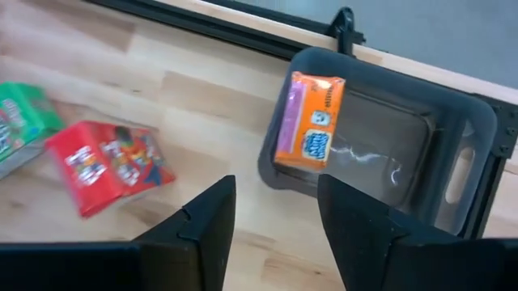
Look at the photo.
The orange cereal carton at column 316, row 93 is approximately 3.9 cm in width.
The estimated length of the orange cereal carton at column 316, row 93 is 6.9 cm.
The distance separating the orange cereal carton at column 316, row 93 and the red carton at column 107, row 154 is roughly 17.7 cm.
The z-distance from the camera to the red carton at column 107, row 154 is 21.8 cm.
